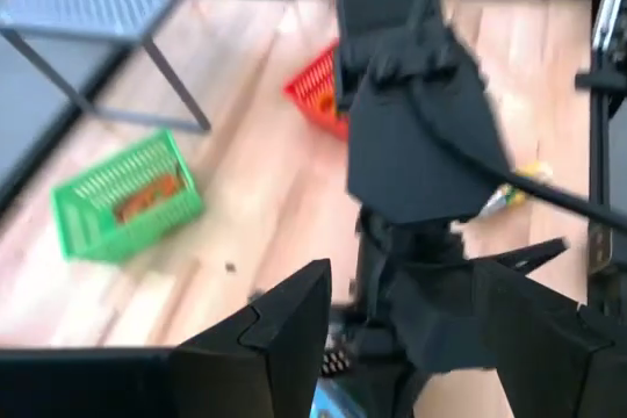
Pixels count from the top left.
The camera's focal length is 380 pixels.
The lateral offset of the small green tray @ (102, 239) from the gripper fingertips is 295 mm left.
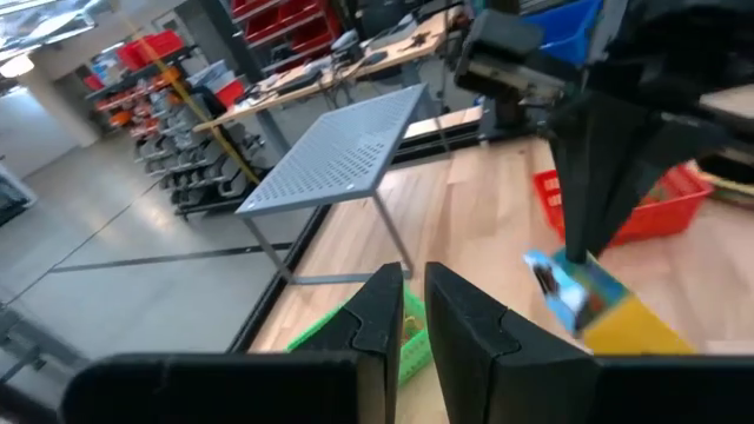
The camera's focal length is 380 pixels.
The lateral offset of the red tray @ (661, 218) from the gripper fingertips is 287 mm right.
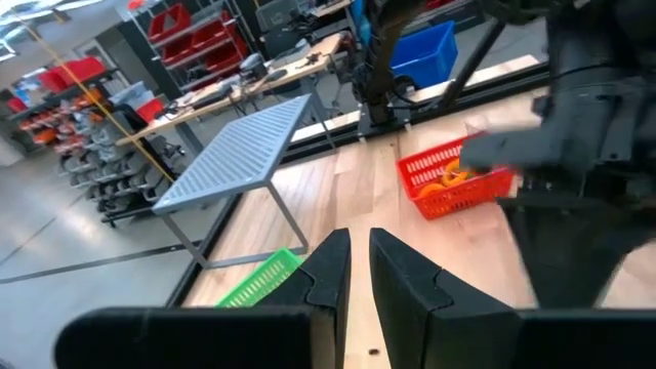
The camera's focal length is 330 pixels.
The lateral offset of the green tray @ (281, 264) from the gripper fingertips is 84 mm left.
